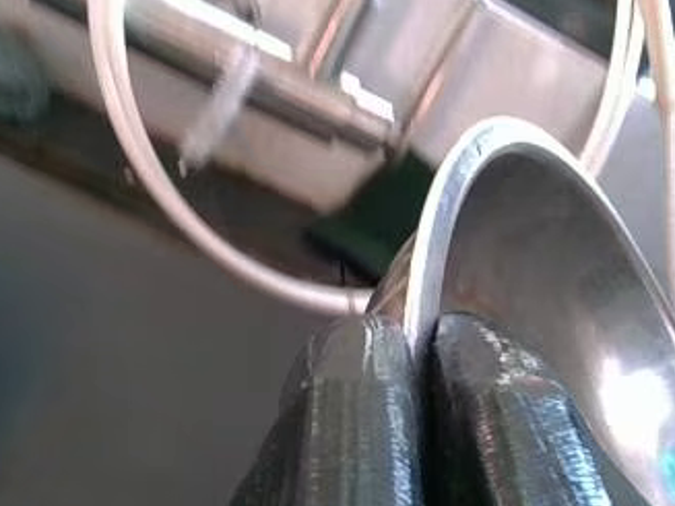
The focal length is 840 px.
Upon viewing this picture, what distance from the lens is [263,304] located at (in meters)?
0.369

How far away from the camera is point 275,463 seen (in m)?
0.067

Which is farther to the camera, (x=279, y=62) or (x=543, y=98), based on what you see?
(x=543, y=98)

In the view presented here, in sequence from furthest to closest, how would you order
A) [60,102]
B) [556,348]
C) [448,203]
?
1. [60,102]
2. [556,348]
3. [448,203]

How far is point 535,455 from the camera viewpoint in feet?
0.211

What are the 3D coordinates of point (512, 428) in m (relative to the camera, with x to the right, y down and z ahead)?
(0.014, 0.014, 0.067)

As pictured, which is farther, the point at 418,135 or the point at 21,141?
the point at 418,135

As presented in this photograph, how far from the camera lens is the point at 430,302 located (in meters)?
0.096

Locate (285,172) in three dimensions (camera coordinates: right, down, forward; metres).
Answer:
(-0.024, -0.038, 0.399)

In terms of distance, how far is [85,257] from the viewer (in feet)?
1.180

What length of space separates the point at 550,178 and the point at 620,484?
0.400 ft

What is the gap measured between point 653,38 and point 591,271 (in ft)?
0.475

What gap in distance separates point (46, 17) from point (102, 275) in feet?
0.364

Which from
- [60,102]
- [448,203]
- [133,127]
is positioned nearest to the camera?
[448,203]

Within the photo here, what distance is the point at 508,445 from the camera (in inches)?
2.58

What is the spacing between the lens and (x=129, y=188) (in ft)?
1.161

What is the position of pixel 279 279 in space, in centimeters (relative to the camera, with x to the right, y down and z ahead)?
(-2.4, 1.2, 35.2)

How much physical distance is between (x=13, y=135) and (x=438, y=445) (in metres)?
0.315

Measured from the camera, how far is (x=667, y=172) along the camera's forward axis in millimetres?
334

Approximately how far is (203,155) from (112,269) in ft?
0.262

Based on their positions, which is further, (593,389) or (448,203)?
(593,389)

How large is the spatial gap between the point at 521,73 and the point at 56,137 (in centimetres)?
21.3

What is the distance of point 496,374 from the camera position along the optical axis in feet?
0.242
